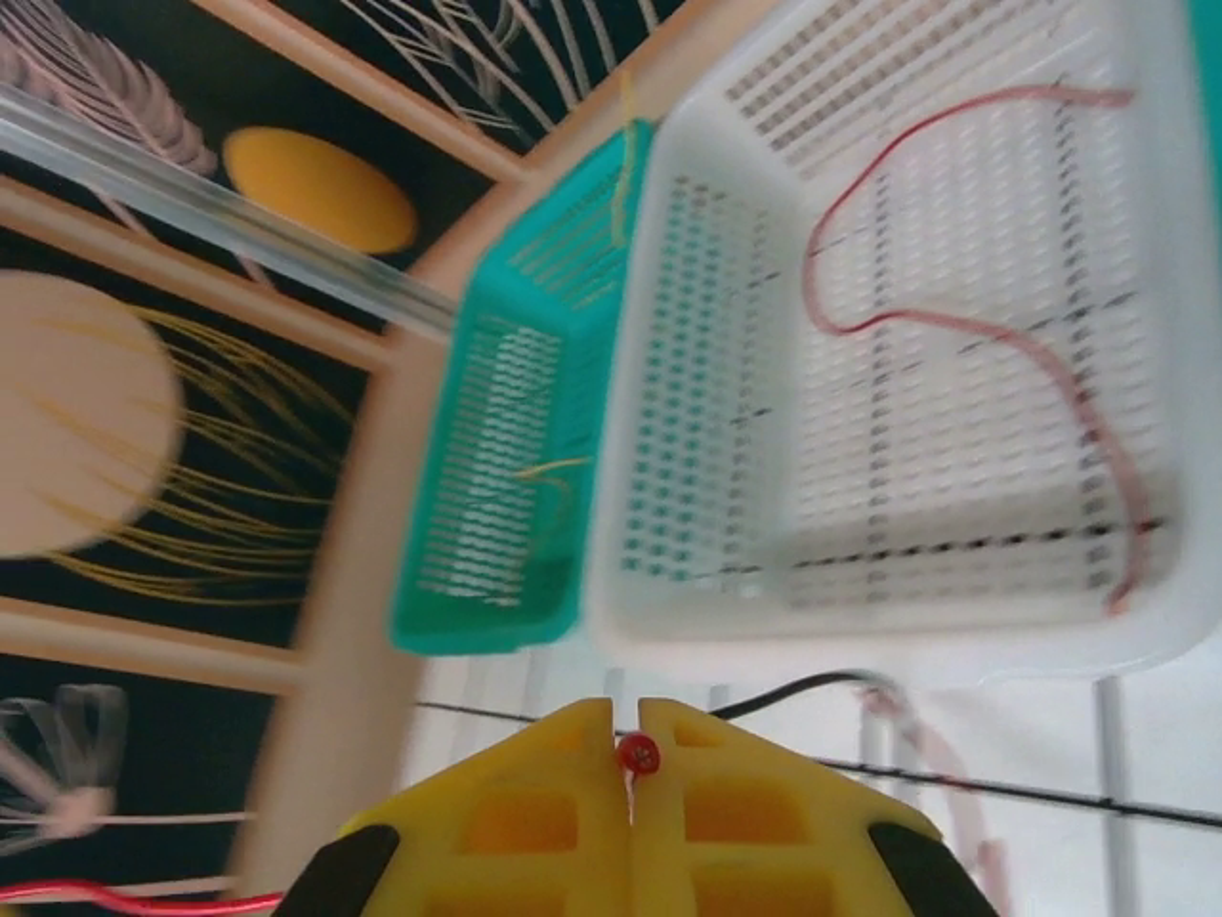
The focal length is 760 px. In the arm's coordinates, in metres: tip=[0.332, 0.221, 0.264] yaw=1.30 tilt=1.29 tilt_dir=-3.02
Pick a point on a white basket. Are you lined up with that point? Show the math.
White basket: at (791, 530)
Going straight down, the gripper lands: right of the picture
Error right in the picture ≈ -0.151 m
Error up in the picture ≈ 0.184 m
Picture right, in the arm's axes = (cos(yaw), sin(yaw)) = (cos(1.30), sin(1.30)) = (0.267, 0.964)
Picture up, in the arm's axes = (-sin(yaw), cos(yaw)) = (-0.964, 0.267)
Move = error right × picture right + error up × picture up = -0.151 × (0.267, 0.964) + 0.184 × (-0.964, 0.267) = (-0.218, -0.096) m
Target = tip + move = (0.332, 0.221) + (-0.218, -0.096) = (0.114, 0.125) m
Distance to move = √((-0.218)² + (-0.096)²) = 0.238 m
Lined up (within 0.02 m)? 0.238 ≥ 0.02, so no
